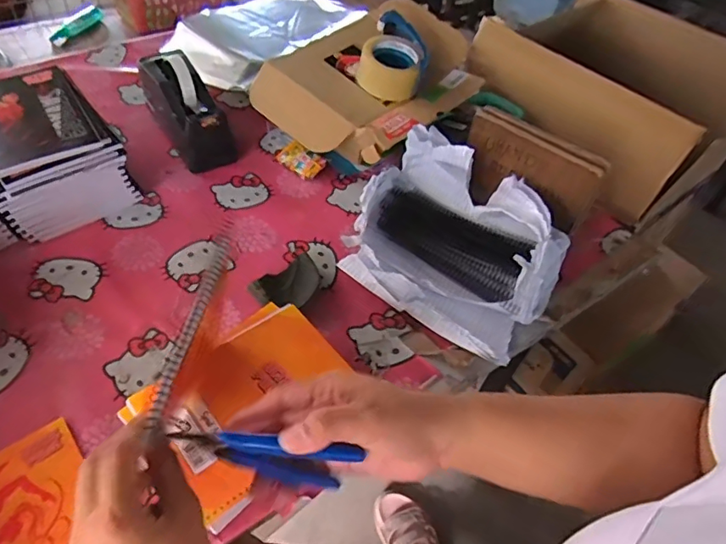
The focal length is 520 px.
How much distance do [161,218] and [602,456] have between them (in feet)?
1.952

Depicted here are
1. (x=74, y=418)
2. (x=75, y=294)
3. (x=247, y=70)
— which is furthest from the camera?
(x=247, y=70)

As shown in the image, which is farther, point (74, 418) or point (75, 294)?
point (75, 294)

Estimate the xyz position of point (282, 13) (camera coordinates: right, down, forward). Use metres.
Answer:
(-0.156, -0.501, 1.007)

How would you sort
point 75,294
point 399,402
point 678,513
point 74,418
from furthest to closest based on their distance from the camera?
1. point 75,294
2. point 74,418
3. point 399,402
4. point 678,513

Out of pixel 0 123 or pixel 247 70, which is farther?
pixel 247 70

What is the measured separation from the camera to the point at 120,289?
632 mm

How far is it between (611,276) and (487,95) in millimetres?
392

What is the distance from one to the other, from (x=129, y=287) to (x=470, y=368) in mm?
425

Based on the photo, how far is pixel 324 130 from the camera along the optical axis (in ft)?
2.659

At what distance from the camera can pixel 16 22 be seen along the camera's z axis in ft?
5.281

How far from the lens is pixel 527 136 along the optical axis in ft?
2.403

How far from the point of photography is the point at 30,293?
607 millimetres

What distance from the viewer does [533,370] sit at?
3.854ft

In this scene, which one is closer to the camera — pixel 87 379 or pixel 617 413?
pixel 617 413

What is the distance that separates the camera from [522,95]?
37.97 inches

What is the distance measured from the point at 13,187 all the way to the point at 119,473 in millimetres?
477

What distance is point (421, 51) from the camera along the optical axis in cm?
84.2

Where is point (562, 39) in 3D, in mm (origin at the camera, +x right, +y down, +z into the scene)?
(416, -487, 1127)

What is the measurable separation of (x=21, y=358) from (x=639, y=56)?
3.840 feet

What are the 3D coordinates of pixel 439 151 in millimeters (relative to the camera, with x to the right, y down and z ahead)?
(105, -166, 729)

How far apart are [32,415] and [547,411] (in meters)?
0.496

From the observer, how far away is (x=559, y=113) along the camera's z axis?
0.937 m
